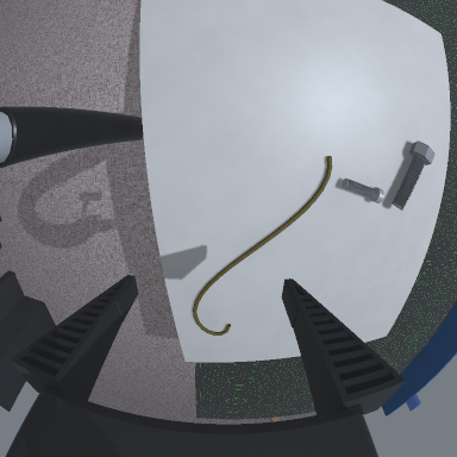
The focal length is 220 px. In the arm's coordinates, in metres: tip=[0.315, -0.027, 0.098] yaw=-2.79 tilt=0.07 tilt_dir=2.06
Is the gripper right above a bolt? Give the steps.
Bolt: at (365, 191)
Spot straight below the gripper: (214, 223)
Error right in the picture ≈ 0.176 m
Error up in the picture ≈ 0.051 m
Picture right, in the arm's axes = (cos(yaw), sin(yaw)) = (cos(-2.79), sin(-2.79)) = (-0.939, -0.344)
Picture up, in the arm's axes = (-sin(yaw), cos(yaw)) = (0.344, -0.939)
Move = error right × picture right + error up × picture up = 0.176 × (-0.939, -0.344) + 0.051 × (0.344, -0.939) = (-0.148, -0.108) m
Target = tip + move = (0.315, -0.027) + (-0.148, -0.108) = (0.167, -0.135) m
Distance to move = √((-0.148)² + (-0.108)²) = 0.183 m
Lined up (within 0.02 m)? 0.183 ≥ 0.02, so no
